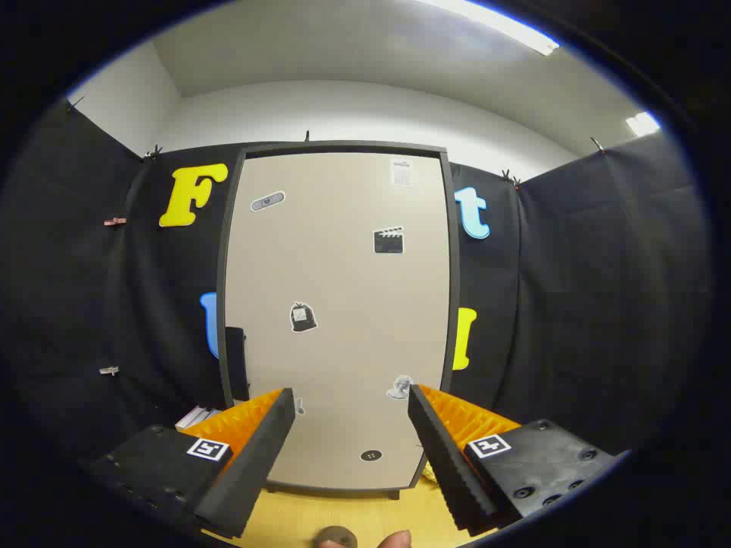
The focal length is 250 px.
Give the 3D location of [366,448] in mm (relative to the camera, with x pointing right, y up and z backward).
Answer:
(8, -354, -338)

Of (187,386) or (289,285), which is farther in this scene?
(187,386)

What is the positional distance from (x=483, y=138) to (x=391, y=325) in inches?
55.31

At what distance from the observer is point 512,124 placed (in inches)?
46.49

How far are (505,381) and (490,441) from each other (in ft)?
3.97

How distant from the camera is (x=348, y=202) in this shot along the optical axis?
1.230ft

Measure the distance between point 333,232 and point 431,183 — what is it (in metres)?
0.19

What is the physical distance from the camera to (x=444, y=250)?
14.64 inches

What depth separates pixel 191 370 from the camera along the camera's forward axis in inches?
27.58

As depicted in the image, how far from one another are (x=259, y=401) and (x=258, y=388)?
28.8cm

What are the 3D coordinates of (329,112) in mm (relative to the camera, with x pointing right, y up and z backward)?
(-162, 921, -977)

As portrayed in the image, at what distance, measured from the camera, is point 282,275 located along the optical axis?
0.36 metres

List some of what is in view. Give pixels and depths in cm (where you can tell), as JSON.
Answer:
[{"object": "shoe cabinet", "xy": [339, 319], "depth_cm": 35.8}, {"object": "person", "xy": [397, 540]}, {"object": "clapperboard sticker", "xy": [388, 240], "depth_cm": 37.1}, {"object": "pale wooden floor", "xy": [346, 514]}, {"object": "small round dark fitting", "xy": [371, 456], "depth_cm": 33.7}, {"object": "dark bag-shaped sticker", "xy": [302, 317], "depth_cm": 35.6}]

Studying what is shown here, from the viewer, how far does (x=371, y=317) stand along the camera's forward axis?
359 millimetres

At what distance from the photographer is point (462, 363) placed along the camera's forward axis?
966mm

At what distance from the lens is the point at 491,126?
3.748 feet

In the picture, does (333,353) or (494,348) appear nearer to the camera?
(333,353)

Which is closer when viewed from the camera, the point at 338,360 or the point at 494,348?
the point at 338,360
